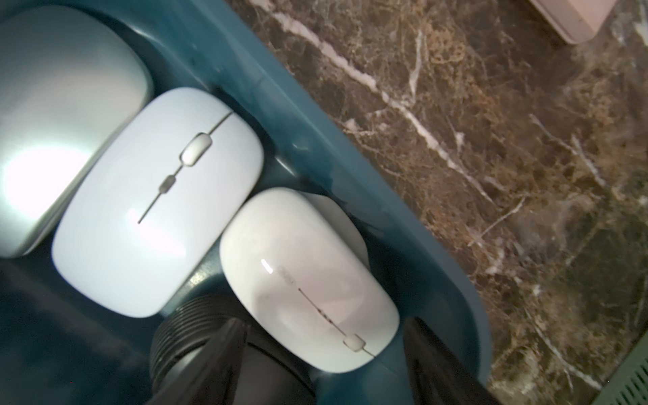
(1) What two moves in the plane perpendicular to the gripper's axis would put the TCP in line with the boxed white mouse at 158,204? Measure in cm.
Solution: left by 7.3 centimeters, up by 4.3 centimeters
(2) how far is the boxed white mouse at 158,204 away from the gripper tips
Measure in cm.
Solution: ~8.8 centimeters
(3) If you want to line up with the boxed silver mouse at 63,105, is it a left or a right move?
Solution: left
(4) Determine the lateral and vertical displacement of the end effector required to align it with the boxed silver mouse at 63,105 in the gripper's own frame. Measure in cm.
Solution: left by 10.8 centimeters, up by 8.0 centimeters
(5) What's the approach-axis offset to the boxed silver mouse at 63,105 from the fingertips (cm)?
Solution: ~3.7 centimeters
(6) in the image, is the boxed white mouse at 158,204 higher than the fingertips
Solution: yes
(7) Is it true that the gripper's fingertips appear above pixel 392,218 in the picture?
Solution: no
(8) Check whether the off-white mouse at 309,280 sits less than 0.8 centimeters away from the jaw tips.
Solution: no
